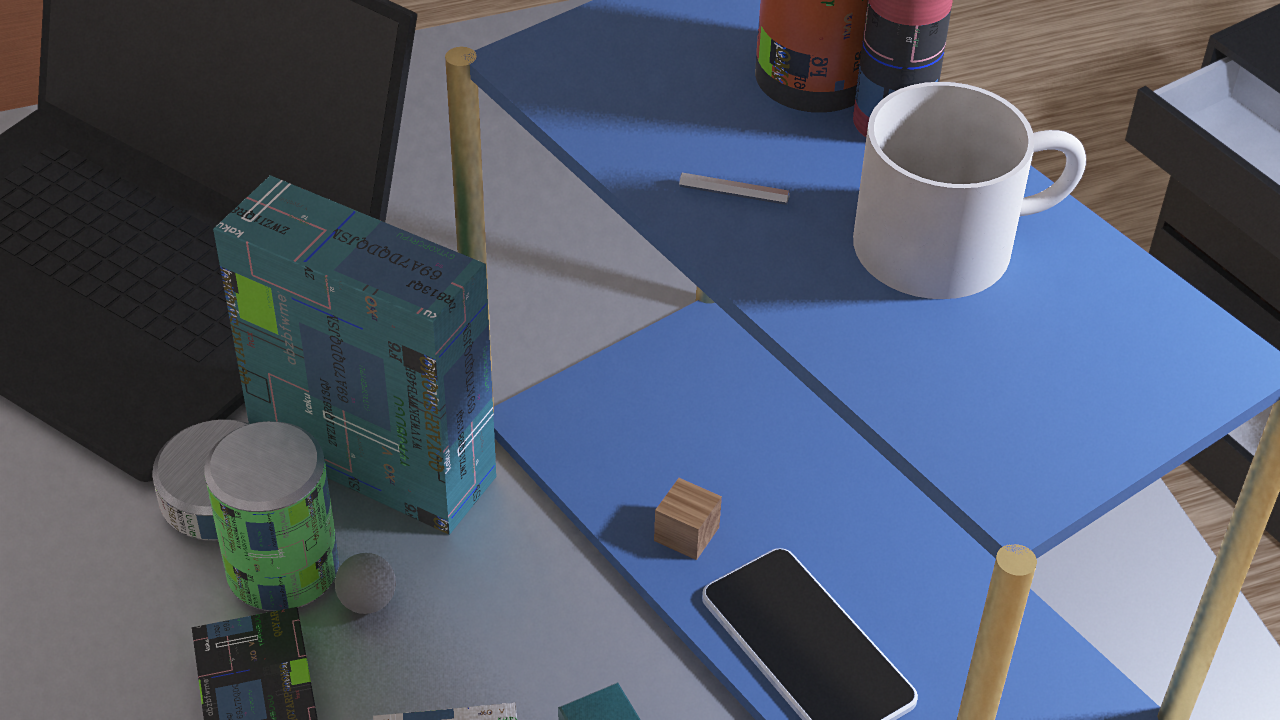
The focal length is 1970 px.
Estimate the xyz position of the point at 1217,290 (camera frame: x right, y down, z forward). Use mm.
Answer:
(712, -86, 2426)

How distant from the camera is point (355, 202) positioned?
1.457 m

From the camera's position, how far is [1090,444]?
961 mm

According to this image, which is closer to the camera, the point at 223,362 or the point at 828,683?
the point at 828,683

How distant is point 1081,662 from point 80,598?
648 millimetres

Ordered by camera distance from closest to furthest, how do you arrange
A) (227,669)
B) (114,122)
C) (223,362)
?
(227,669) < (223,362) < (114,122)

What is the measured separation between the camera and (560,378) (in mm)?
1415

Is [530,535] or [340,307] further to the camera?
[530,535]

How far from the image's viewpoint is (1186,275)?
8.082ft

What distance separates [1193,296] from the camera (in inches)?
40.74

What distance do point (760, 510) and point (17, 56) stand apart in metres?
1.475

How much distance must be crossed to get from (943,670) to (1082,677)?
88 millimetres

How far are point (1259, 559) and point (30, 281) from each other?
1496 millimetres

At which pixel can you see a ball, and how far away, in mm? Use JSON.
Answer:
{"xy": [365, 583], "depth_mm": 1254}

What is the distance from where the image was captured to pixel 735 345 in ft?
4.730

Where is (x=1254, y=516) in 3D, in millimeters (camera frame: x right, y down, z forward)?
(333, 85, 1068)

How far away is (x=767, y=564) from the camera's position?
4.237 feet

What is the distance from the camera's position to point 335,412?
4.265ft
